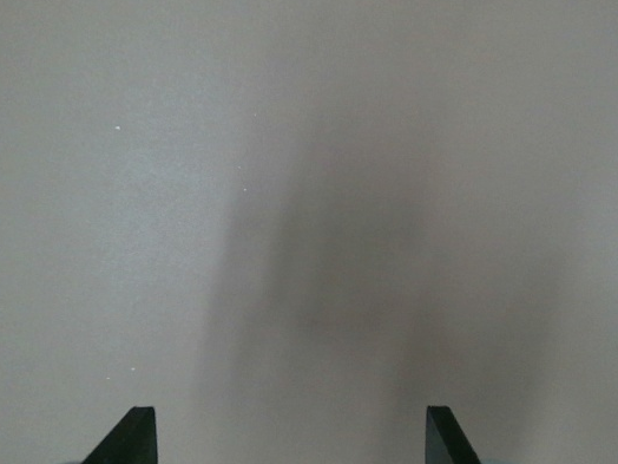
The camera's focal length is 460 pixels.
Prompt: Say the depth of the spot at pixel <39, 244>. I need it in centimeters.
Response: Around 30.0 cm

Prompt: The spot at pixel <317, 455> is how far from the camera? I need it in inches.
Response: Around 13.5 in

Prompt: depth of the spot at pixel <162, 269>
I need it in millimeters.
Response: Around 312 mm

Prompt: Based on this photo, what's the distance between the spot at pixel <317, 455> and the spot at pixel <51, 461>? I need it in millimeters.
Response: Around 187 mm

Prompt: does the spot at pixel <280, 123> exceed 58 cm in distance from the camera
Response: No

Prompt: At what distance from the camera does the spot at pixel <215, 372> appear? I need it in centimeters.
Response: Around 32.4 cm

